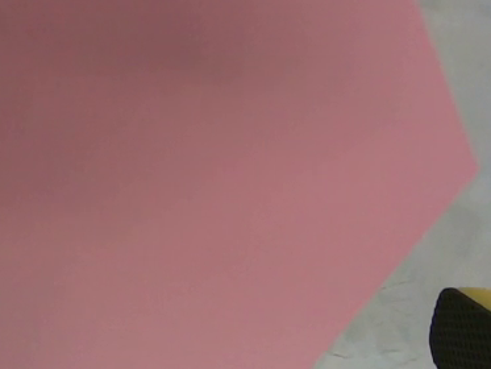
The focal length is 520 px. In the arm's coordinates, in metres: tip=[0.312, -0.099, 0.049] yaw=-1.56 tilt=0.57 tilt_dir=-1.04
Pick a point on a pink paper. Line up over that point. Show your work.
Pink paper: at (103, 88)
Going straight down, the gripper lands at: (108, 249)
Error right in the image ≈ -0.001 m
Error up in the image ≈ 0.038 m
Image right, in the arm's axes = (cos(yaw), sin(yaw)) = (cos(-1.56), sin(-1.56)) = (0.011, -1.000)
Image up, in the arm's axes = (-sin(yaw), cos(yaw)) = (1.000, 0.011)
Move = error right * image right + error up * image up = -0.001 * (0.011, -1.000) + 0.038 * (1.000, 0.011) = (0.038, 0.001) m
New position = tip + move = (0.312, -0.099) + (0.038, 0.001) = (0.350, -0.098) m
Length of the move = sqrt(0.038^2 + 0.001^2) = 0.038 m
Lined up already (within 0.02 m)? 0.038 >= 0.02, so no
